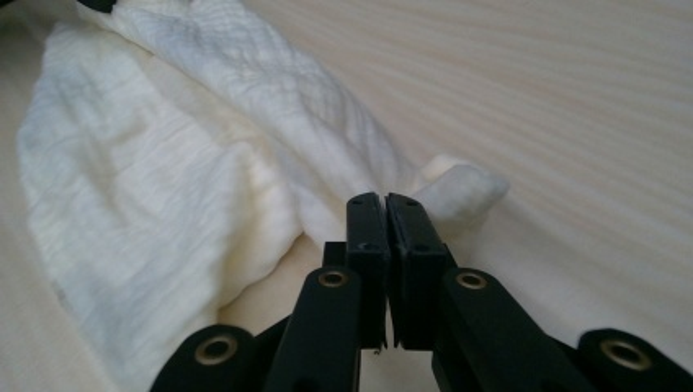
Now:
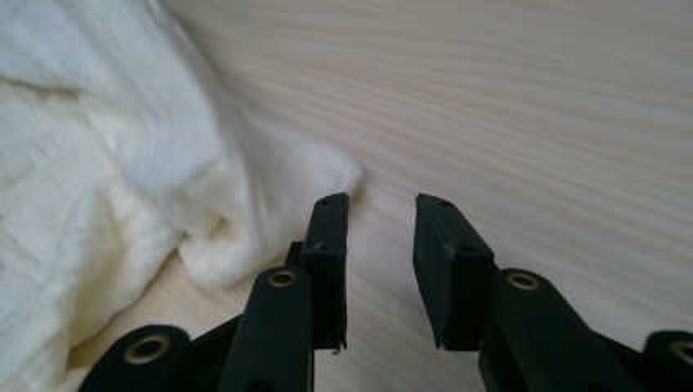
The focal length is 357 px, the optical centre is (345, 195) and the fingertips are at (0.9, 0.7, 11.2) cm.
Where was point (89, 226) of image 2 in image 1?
[232, 191]
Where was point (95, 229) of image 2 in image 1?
[237, 195]
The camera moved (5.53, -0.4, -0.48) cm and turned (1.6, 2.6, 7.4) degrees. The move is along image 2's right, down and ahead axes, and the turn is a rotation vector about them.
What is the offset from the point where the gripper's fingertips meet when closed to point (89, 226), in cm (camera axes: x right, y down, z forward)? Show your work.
In image 1: (232, 191)
Lens distortion: small
Without the rotation = (232, 191) rotated by (-1.6, -2.6, -7.4) degrees = (215, 217)
Disparity in x = 215 - 89 = 126 px
Pixels from centre = 215 - 345 = -130 px
Depth = (focal length · move right - pixels from centre · move ahead) / disparity = (357 · 5.53 - (-130) · (-0.48)) / 126 = (1974.21 - 62.4) / 126 = 1911.81 / 126 = 15.2 cm
Right of the camera ≈ -11.1 cm
Down from the camera ≈ 1.3 cm
Offset = (right, down, depth) - fingertips = (-11.1, 1.3, 15.2) - (0.9, 0.7, 11.2) = (-12.0, 0.6, 4.0) cm
If I closed now, would that point be between the fingertips? no
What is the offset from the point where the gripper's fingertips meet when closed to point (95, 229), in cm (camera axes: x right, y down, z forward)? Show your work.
In image 1: (237, 195)
Lens distortion: small
Without the rotation = (237, 195) rotated by (-1.6, -2.6, -7.4) degrees = (221, 220)
Disparity in x = 221 - 95 = 126 px
Pixels from centre = 221 - 345 = -124 px
Depth = (focal length · move right - pixels from centre · move ahead) / disparity = (357 · 5.53 - (-124) · (-0.48)) / 126 = (1974.21 - 59.52) / 126 = 1914.69 / 126 = 15.2 cm
Right of the camera ≈ -10.8 cm
Down from the camera ≈ 1.5 cm
Offset = (right, down, depth) - fingertips = (-10.8, 1.5, 15.2) - (0.9, 0.7, 11.2) = (-11.7, 0.8, 4.0) cm
If I closed now, would that point be between the fingertips? no
